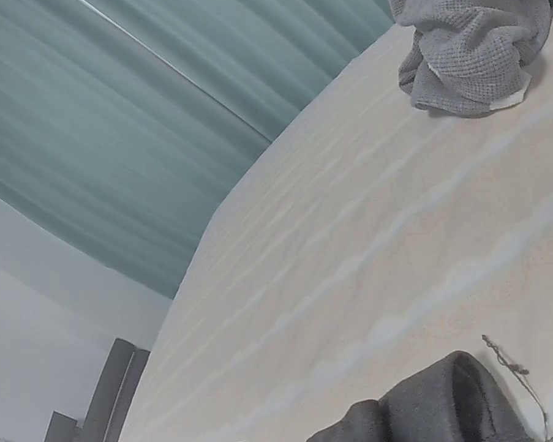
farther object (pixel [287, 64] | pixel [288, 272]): pixel [287, 64]
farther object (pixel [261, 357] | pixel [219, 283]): pixel [219, 283]
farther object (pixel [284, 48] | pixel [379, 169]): pixel [284, 48]
